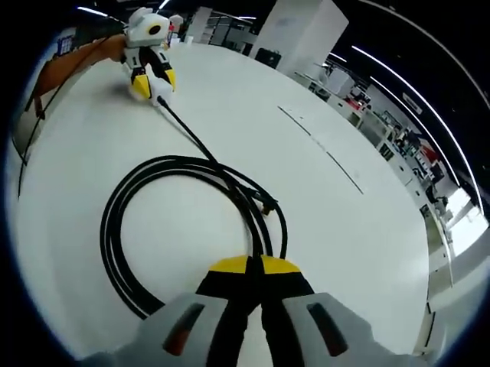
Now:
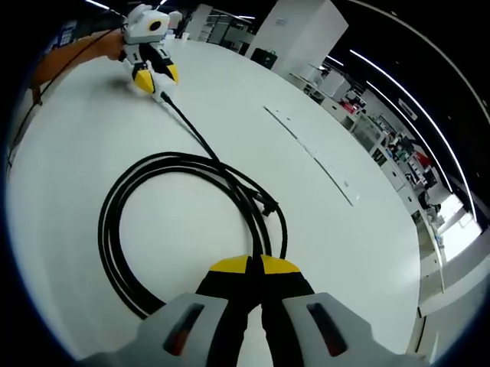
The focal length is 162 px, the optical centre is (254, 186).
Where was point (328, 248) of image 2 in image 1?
[345, 229]
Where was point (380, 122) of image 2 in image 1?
[385, 117]
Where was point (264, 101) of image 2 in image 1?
[277, 101]
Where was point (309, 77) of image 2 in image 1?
[314, 75]
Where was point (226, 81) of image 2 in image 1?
[240, 83]
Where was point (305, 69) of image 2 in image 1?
[309, 68]
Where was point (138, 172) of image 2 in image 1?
moved
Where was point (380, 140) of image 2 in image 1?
[386, 135]
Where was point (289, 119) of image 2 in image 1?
[302, 118]
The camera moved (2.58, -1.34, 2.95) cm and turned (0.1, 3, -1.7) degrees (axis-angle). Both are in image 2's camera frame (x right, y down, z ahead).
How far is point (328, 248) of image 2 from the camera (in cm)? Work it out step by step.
In image 1: (345, 229)
Lens distortion: too large to triangulate
Estimated depth ~ 17.9 cm
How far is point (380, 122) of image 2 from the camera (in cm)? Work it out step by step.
In image 1: (385, 117)
Lens distortion: too large to triangulate
Estimated depth ~ 483.1 cm
